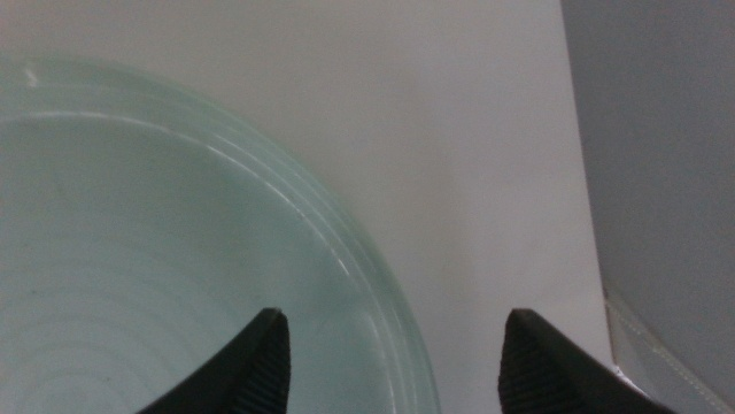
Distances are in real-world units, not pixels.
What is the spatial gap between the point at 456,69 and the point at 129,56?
9.2 cm

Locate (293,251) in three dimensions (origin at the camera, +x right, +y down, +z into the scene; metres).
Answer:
(-0.021, 0.013, 0.150)

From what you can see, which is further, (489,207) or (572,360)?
(489,207)

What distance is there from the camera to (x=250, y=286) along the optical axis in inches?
5.95

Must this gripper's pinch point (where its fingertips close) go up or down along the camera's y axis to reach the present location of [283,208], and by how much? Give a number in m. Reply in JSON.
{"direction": "up", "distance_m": 0.031}

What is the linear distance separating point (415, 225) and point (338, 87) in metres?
0.04

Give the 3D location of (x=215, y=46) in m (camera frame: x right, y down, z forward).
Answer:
(-0.043, -0.045, 0.147)

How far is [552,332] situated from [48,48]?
152mm

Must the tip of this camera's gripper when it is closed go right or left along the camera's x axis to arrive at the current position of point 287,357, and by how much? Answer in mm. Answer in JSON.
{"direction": "left", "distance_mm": 25}

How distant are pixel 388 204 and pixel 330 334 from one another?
0.04 m

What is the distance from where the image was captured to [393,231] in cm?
14.8

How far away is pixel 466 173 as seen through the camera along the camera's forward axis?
0.483 ft

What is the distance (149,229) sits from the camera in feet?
0.49

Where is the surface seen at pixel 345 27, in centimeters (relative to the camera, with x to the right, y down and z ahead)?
(-0.6, -5.0, 14.6)

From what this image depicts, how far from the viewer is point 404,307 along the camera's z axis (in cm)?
14.9

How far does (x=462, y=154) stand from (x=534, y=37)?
0.04 metres

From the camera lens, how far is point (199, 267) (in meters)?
0.15

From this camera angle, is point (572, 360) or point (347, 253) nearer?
point (572, 360)

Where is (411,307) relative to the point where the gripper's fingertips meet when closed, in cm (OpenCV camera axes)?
(0.6, -0.2, 3.2)

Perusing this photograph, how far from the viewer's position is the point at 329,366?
153mm

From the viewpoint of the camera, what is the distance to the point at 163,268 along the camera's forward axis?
0.496ft

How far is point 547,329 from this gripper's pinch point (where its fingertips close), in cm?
3.4

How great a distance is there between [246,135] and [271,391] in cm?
7.4

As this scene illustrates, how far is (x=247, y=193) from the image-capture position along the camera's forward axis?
149mm
